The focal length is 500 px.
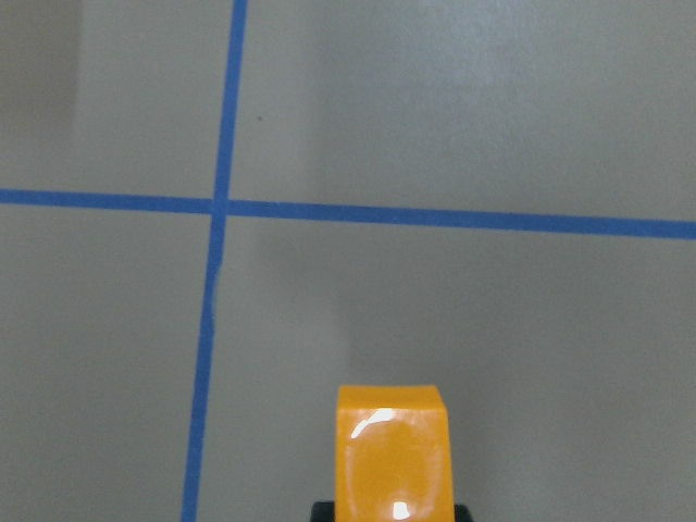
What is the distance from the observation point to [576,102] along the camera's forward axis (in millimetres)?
290

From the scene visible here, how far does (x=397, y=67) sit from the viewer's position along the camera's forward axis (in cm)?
30.6

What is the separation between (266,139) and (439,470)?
232 millimetres

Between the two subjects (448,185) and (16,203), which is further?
(16,203)

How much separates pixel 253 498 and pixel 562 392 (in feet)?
0.615

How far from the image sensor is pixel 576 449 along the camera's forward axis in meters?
0.275

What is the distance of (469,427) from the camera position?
11.17 inches

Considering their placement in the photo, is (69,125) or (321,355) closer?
(321,355)

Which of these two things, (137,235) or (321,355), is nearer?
(321,355)

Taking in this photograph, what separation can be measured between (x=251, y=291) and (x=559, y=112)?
0.689 feet

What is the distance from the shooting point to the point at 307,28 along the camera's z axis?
12.43 inches

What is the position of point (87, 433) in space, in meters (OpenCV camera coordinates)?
(-0.163, 0.108, 0.312)

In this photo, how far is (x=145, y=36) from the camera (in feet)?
1.082

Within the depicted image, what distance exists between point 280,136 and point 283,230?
5.9 cm

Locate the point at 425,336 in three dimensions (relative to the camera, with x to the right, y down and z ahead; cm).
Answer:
(4.4, 4.5, 29.1)

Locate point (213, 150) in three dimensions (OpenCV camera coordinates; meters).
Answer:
(-0.086, -0.069, 0.317)

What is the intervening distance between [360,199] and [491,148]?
0.269ft

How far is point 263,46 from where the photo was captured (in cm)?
31.8

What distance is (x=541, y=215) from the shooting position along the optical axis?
288 mm

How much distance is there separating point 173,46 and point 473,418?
29.7 centimetres

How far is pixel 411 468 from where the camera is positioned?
13.8cm
